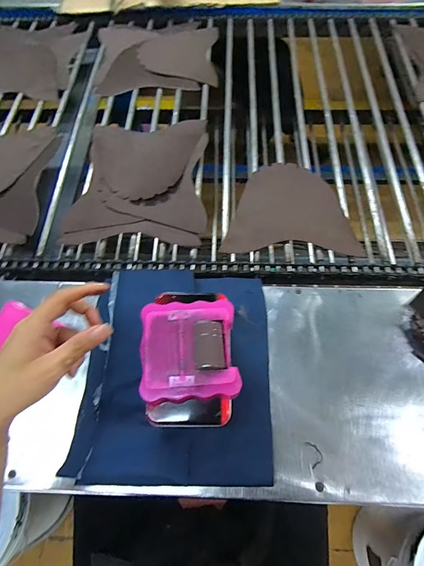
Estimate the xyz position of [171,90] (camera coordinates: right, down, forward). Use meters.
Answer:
(-0.099, -0.475, 0.770)

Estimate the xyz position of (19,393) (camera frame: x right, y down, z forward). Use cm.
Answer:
(-15.3, 8.7, 24.8)

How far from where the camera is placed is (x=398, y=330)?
0.485m

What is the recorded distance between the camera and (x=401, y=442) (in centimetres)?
42.2

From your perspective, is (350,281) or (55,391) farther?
(55,391)

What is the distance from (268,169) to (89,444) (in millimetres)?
570

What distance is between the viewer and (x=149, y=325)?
0.353 meters

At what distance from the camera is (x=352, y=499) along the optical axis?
392mm

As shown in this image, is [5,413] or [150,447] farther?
[150,447]

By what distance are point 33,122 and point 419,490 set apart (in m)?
0.992

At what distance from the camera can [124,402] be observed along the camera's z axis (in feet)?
1.434

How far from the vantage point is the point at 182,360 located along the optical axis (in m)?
0.340

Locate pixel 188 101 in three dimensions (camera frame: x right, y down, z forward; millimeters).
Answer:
(-57, -434, 744)

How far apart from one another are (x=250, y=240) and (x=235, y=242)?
0.028 metres

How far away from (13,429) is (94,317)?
1.525 ft

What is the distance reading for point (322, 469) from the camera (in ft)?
1.336

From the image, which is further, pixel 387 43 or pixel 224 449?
pixel 387 43

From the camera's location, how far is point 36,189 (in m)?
0.637

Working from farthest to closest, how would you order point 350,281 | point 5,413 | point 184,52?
point 184,52 > point 350,281 > point 5,413

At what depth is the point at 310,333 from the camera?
1.586 feet

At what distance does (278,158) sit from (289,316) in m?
0.355

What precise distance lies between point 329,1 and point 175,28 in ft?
1.478

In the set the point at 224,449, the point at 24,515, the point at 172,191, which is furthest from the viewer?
the point at 24,515
